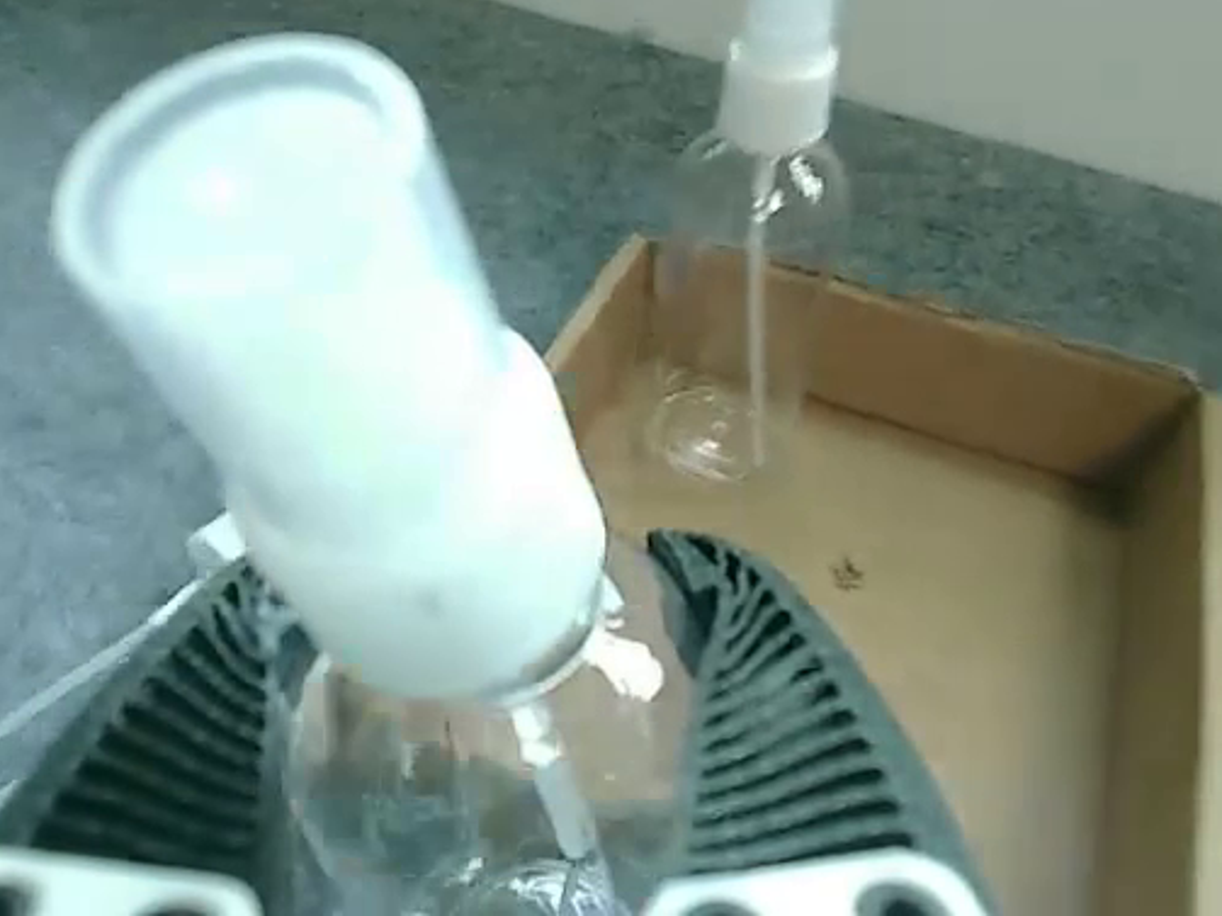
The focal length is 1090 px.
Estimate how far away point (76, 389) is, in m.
0.315
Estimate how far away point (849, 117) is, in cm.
43.7
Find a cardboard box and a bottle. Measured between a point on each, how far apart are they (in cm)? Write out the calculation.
Cardboard box: at (999, 513), depth ≈ 28.6 cm
Bottle: at (756, 198), depth ≈ 23.7 cm
Offset in the image plane ≈ 10.5 cm
Depth offset = 28.6 - 23.7 = 4.9 cm
Total distance = √(offset in the image plane² + depth offset²) = √(10.5² + 4.9²) = 11.6 cm
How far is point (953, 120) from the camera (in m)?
0.434
